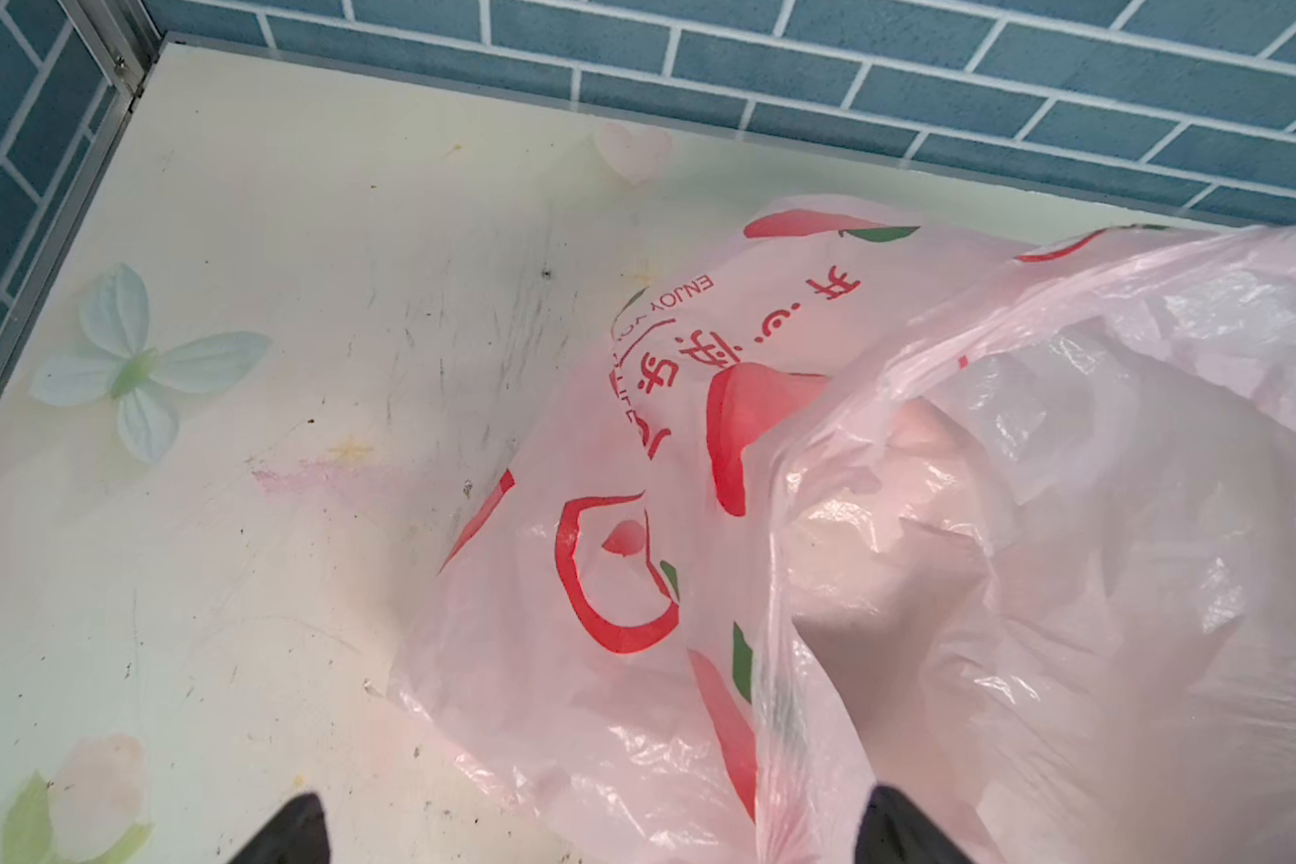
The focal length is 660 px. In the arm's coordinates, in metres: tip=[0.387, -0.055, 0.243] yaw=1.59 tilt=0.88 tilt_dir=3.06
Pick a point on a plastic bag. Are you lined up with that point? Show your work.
Plastic bag: at (710, 641)
Where the gripper would land if lowered vertically: (535, 779)
Offset right in the image ≈ 0.047 m
Offset up in the image ≈ 0.034 m
Image right, in the arm's axes = (cos(yaw), sin(yaw)) = (cos(1.59), sin(1.59)) = (-0.019, 1.000)
Image up, in the arm's axes = (-sin(yaw), cos(yaw)) = (-1.000, -0.019)
Move = offset right × image right + offset up × image up = 0.047 × (-0.019, 1.000) + 0.034 × (-1.000, -0.019) = (-0.035, 0.046) m
New position = tip + move = (0.387, -0.055) + (-0.035, 0.046) = (0.352, -0.009) m
Length of the move = √((-0.035)² + 0.046²) = 0.058 m
Lined up (within 0.02 m)? 0.058 ≥ 0.02, so no
